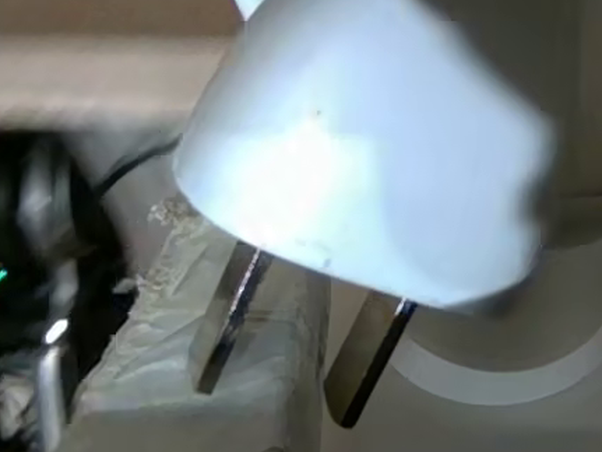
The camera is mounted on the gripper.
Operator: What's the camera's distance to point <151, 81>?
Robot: Point <151, 81> lies at roughly 296 millimetres from the camera.
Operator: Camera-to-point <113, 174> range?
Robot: Looking through the camera, point <113, 174> is about 612 millimetres away.
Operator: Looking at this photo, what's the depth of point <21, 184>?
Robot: Relative to the camera, point <21, 184> sits at a depth of 692 millimetres.
